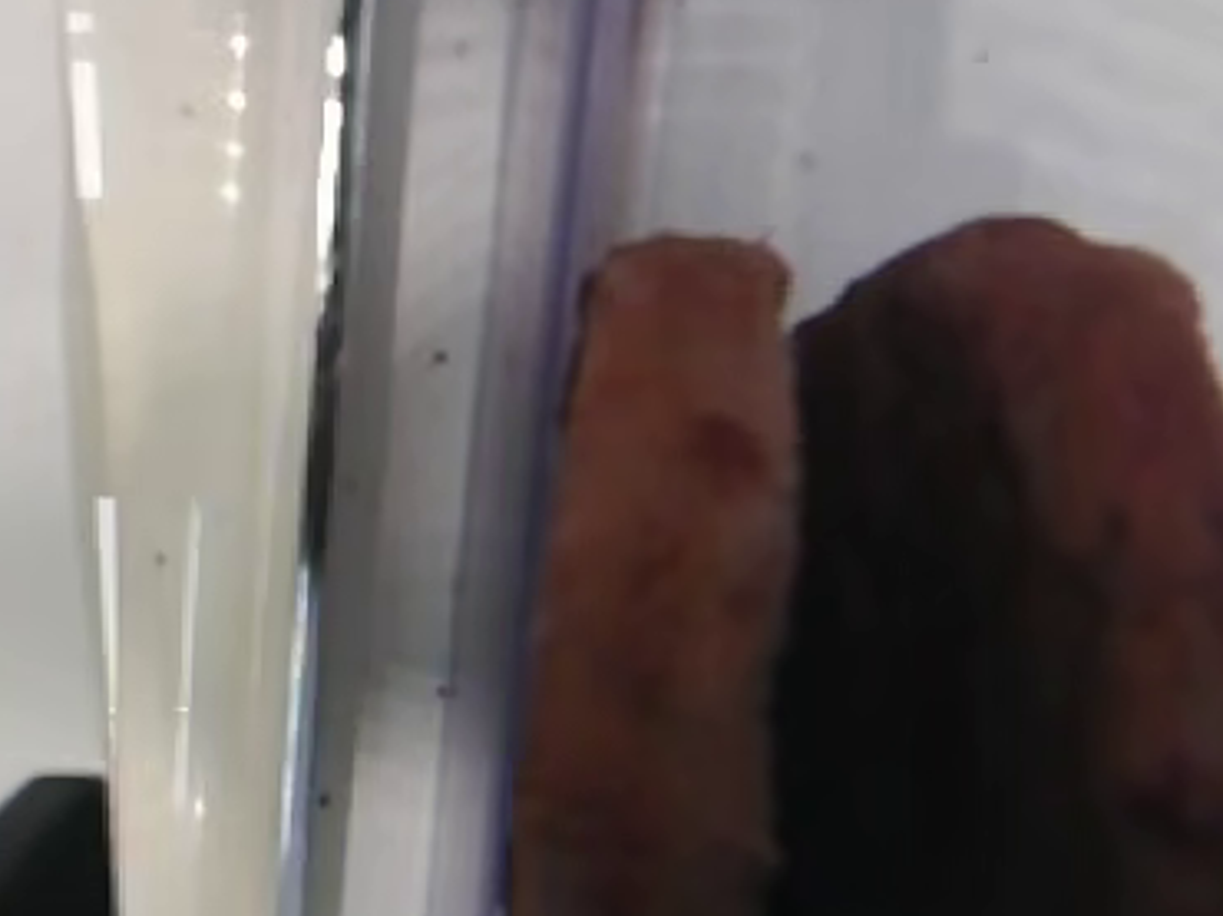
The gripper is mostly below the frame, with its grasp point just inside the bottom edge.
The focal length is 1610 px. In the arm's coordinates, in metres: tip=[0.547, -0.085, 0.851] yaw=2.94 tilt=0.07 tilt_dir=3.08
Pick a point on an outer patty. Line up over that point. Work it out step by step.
Outer patty: at (646, 798)
Going straight down, the gripper lands at: (370, 563)
Gap right in the image ≈ 0.012 m
Gap up in the image ≈ 0.020 m (measured parallel to the ground, though from here the point appears below the landing spot)
Image right, in the arm's axes = (cos(yaw), sin(yaw)) = (cos(2.94), sin(2.94)) = (-0.980, 0.200)
Image up, in the arm's axes = (-sin(yaw), cos(yaw)) = (-0.200, -0.980)
Move = gap right × image right + gap up × image up = 0.012 × (-0.980, 0.200) + 0.020 × (-0.200, -0.980) = (-0.016, -0.017) m
New position = tip + move = (0.547, -0.085) + (-0.016, -0.017) = (0.531, -0.102) m
Distance to move = √((-0.016)² + (-0.017)²) = 0.023 m
Lined up before the move (within 0.02 m)? 0.023 ≥ 0.02, so no
